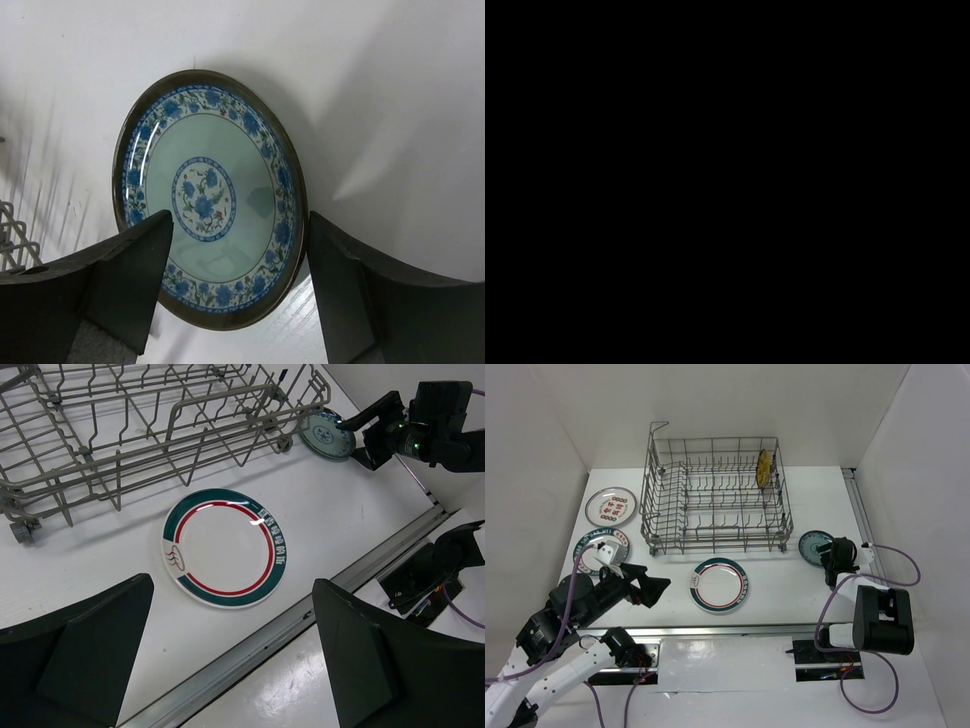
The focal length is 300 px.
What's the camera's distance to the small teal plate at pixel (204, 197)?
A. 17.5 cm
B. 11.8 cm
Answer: A
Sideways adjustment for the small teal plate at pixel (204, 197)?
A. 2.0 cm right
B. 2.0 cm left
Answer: B
